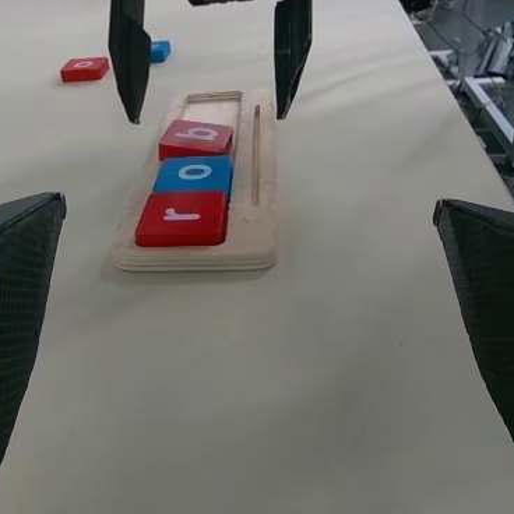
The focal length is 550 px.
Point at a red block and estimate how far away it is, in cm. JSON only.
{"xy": [176, 219], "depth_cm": 21.9}
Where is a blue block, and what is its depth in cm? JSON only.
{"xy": [182, 175], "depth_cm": 24.8}
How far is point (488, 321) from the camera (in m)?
0.084
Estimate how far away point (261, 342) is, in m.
0.174
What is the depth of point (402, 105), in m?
0.324
